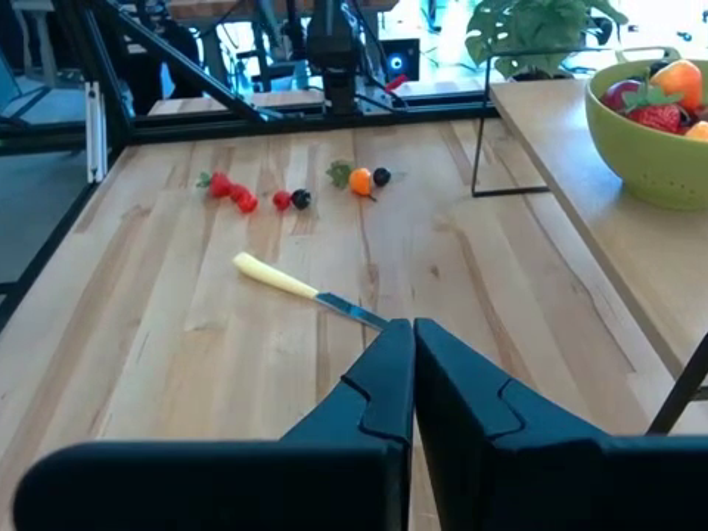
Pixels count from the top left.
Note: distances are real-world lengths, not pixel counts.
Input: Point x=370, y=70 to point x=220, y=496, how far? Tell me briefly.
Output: 839 mm
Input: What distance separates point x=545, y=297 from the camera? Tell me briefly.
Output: 473 mm.
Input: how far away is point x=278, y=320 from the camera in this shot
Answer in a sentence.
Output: It's about 473 mm away.
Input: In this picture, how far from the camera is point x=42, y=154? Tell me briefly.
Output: Maybe 868 mm.
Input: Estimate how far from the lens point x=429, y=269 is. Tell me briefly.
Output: 515 mm from the camera.
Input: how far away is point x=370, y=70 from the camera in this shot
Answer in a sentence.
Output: That's 799 mm.
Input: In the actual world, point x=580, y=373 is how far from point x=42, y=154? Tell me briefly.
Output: Estimated: 928 mm.
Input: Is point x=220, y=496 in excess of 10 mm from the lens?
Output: yes
